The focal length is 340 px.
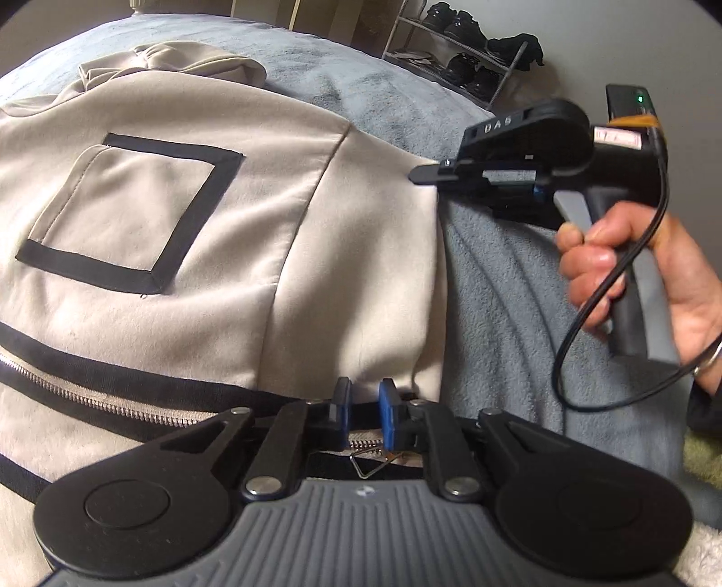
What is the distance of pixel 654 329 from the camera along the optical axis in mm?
133

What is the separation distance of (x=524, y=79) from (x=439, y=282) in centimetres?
139.8

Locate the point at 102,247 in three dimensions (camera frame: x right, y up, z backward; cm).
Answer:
(-14.4, 3.5, -14.3)

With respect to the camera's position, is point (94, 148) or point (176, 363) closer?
point (176, 363)

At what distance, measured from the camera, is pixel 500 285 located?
25.2cm

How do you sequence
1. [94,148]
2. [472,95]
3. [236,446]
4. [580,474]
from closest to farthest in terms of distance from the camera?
[580,474], [236,446], [94,148], [472,95]

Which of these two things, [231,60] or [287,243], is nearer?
[287,243]

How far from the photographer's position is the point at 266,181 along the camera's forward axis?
0.193m

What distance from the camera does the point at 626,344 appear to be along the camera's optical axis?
14.4 cm

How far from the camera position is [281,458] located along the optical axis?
71 millimetres

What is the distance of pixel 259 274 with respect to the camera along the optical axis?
16.1cm

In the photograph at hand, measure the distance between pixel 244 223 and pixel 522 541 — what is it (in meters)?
0.182

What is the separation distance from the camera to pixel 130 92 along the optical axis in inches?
6.95

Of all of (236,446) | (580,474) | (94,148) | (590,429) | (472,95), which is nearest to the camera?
(580,474)

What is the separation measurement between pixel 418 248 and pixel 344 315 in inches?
2.89

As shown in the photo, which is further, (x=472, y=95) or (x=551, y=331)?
(x=472, y=95)

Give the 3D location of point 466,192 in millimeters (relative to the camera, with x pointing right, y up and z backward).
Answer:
(83, 96, -253)

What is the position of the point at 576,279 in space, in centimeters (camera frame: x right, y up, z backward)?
(12.7, 1.9, -17.3)

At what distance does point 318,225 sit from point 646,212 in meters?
0.196

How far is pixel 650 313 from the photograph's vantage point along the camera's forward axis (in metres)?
0.136

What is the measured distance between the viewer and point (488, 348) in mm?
224

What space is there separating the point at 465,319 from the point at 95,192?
0.262m

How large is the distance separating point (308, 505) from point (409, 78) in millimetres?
524
